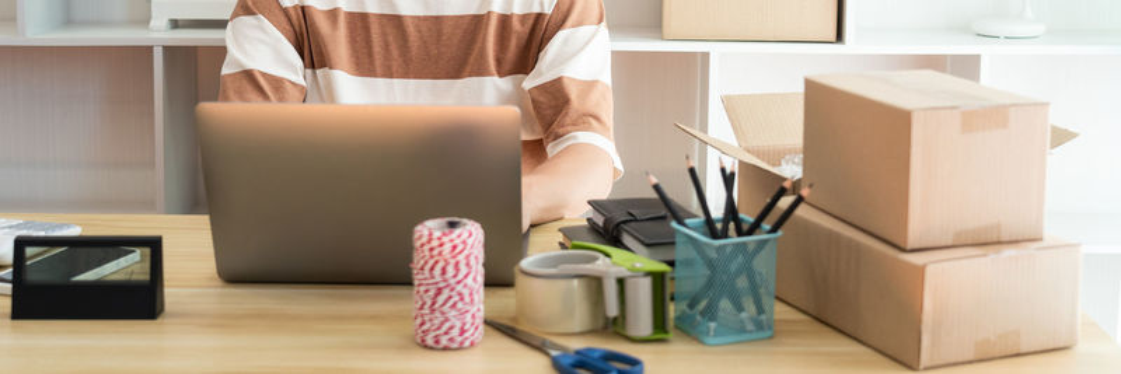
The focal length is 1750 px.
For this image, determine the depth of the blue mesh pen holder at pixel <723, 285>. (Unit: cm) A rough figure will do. around 155 cm
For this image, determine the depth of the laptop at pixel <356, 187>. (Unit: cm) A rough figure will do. around 162 cm
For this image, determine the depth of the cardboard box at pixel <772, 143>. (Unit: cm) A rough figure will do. around 186 cm
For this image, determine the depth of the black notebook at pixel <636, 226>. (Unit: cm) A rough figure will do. around 175 cm
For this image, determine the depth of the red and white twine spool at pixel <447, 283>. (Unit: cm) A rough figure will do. around 152 cm
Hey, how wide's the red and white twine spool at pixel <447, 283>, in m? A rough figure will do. around 0.06 m
